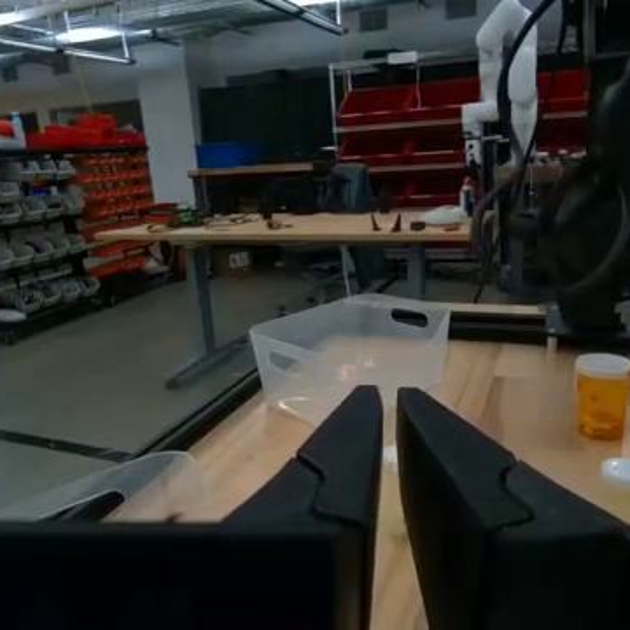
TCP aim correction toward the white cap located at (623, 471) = right: 0.21 metres / down: 0.21 metres
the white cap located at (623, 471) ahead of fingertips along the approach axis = 0.29 metres
